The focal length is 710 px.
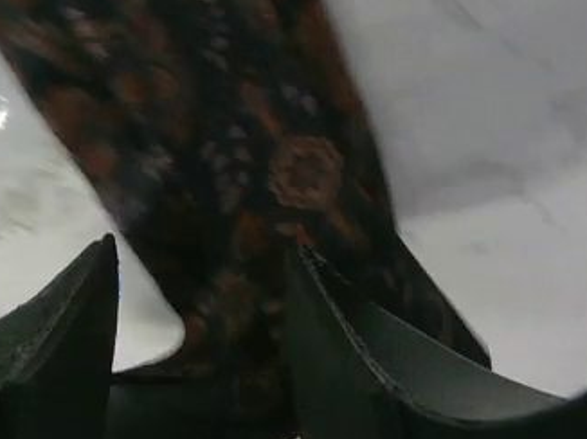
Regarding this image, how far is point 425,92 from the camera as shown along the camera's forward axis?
0.491ft

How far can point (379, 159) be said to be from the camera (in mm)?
163

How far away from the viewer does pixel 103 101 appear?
14.2 centimetres

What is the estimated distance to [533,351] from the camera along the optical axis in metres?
0.22

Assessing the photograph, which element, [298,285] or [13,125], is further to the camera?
[13,125]

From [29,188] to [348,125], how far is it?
3.29 inches

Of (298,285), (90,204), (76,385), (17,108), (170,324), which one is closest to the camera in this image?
(76,385)

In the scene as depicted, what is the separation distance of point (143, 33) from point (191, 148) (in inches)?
1.14

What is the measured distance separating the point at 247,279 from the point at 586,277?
0.288ft

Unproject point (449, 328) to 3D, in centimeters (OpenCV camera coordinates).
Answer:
(4.2, 2.9, 20.1)

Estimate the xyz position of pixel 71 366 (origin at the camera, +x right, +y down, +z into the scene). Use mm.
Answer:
(-32, 21, 100)

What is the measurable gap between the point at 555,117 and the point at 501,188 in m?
0.02

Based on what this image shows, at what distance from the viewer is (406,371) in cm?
8.5

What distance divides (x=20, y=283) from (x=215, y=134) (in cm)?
9.5

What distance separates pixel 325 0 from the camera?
0.439 ft

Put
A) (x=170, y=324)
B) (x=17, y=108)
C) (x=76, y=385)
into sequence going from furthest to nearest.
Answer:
(x=170, y=324) → (x=17, y=108) → (x=76, y=385)

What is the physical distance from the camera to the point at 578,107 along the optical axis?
152 mm

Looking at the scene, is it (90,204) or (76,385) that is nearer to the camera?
(76,385)

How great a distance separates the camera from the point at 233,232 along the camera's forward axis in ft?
0.54

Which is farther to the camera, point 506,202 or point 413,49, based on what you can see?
point 506,202

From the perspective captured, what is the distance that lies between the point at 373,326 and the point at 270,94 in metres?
0.06

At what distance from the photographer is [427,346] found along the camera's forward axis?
9.4 cm

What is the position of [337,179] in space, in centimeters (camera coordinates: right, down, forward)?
(0.9, -0.9, 15.5)
